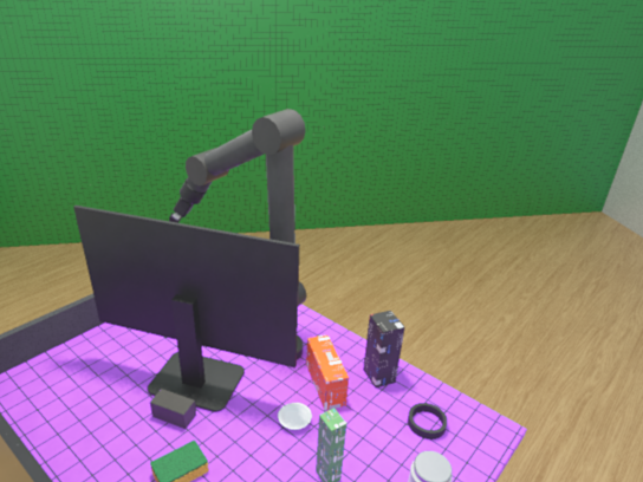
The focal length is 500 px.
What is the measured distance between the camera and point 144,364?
4.406 feet

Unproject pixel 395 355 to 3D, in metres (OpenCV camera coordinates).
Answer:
(0.190, 0.297, 1.278)

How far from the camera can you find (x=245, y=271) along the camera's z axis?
108.1cm

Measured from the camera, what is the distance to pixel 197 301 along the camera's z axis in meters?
1.161

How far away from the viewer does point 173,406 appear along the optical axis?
3.778ft

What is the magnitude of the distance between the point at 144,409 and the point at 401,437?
24.93 inches

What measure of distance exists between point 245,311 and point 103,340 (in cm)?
55.7

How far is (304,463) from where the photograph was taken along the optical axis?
1099 millimetres

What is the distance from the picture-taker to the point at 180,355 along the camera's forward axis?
1.226 meters

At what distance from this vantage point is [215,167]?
1.301 meters

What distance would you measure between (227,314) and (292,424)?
0.313m

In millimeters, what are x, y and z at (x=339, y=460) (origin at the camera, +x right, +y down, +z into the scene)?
(38, 462, 1027)

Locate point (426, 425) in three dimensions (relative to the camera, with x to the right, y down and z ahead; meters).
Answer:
(0.256, 0.456, 1.213)

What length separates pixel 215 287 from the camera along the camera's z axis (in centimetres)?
112.6

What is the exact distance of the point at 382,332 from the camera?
1.224m

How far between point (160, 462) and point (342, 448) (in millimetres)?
393
